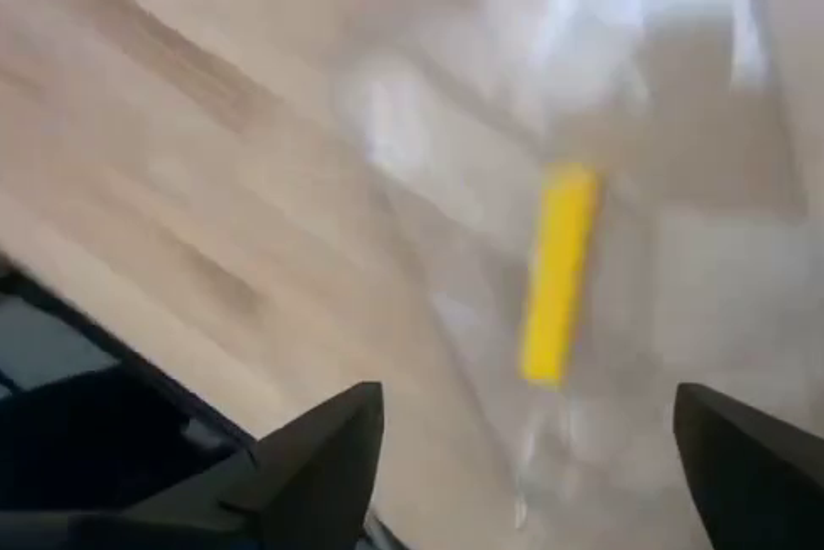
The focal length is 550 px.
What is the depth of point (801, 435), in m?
0.08
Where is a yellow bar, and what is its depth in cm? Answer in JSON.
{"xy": [559, 269], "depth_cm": 20.7}
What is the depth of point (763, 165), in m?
0.17
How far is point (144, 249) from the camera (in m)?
0.28
